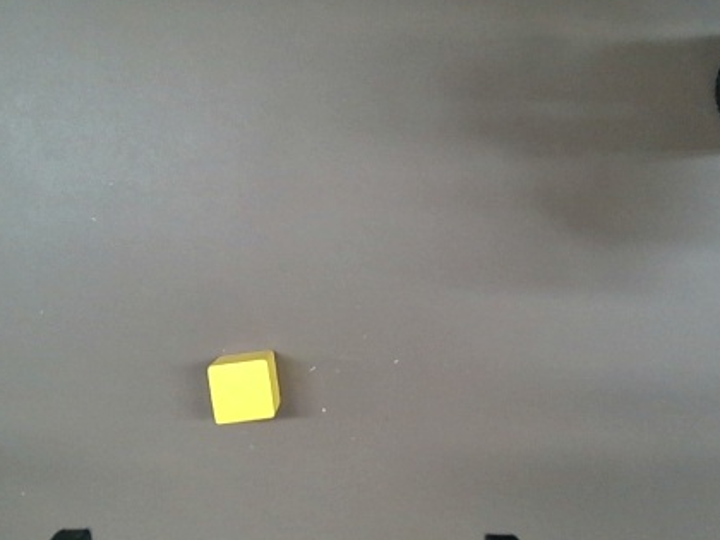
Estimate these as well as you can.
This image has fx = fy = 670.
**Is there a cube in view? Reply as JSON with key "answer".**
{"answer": "yes"}

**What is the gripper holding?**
Nothing

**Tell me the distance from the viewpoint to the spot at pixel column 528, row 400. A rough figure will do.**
About 59 centimetres.

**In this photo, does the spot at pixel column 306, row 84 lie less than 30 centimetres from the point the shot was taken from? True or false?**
False.

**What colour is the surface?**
Grey

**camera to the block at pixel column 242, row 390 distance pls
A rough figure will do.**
About 53 centimetres.

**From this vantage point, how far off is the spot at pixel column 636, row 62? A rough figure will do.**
About 57 centimetres.

